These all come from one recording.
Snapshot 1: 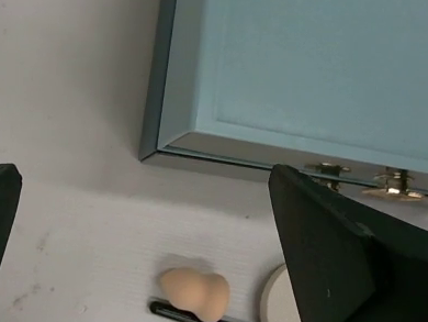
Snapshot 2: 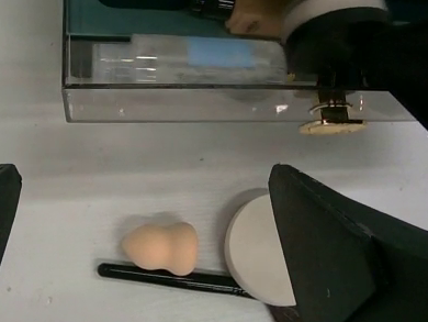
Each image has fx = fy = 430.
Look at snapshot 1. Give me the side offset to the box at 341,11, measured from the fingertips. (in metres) right by 0.117
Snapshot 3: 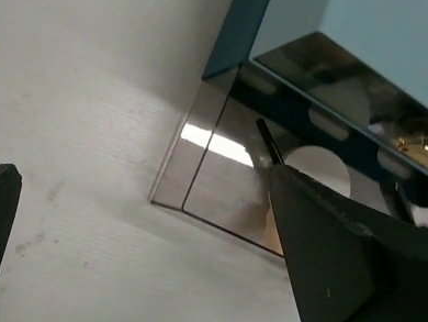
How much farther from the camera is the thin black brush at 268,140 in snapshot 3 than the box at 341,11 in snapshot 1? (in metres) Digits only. 0.153
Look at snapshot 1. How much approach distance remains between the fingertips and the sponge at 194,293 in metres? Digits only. 0.032
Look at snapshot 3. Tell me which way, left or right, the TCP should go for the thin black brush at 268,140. right
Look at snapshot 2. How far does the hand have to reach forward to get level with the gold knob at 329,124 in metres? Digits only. 0.079
